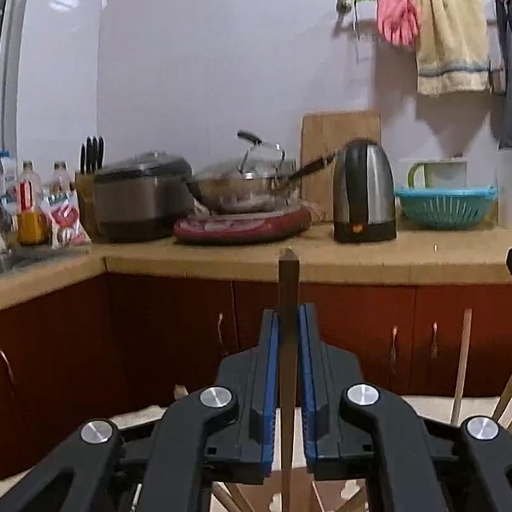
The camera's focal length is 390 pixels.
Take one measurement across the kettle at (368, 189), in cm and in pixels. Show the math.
Physical span ≈ 13.9 cm
Endpoints: (333, 191), (393, 189)
Span in the image = sqrt((393 - 333)^2 + (191 - 189)^2) = 60 px
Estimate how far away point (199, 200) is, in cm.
101.2
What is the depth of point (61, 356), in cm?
72.1
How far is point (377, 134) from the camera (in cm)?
116.7
